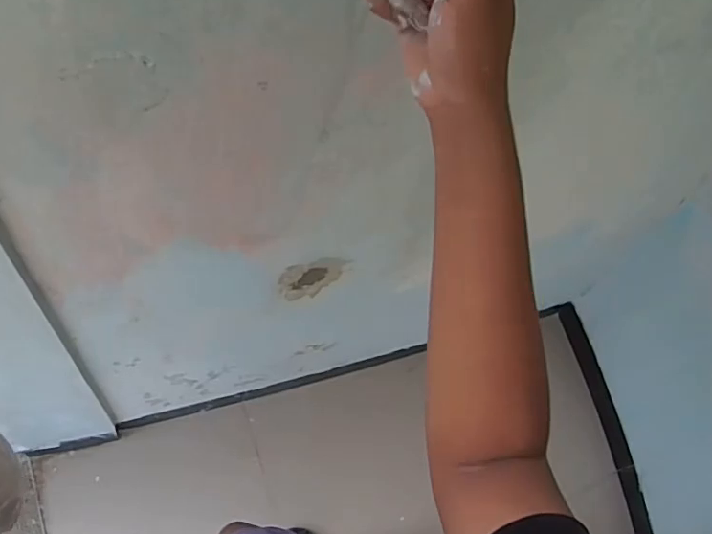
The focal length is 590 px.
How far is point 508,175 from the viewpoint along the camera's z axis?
346mm

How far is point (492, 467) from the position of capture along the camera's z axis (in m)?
0.370

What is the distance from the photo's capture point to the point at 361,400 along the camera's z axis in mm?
1689

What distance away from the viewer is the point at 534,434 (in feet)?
1.238

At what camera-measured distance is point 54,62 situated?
16.13 inches

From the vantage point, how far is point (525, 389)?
1.220 feet

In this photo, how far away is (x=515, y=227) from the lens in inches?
14.16

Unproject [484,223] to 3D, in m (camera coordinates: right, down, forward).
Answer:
(0.079, -0.026, 0.353)

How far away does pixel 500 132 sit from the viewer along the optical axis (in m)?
0.335

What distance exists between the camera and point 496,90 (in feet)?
1.059
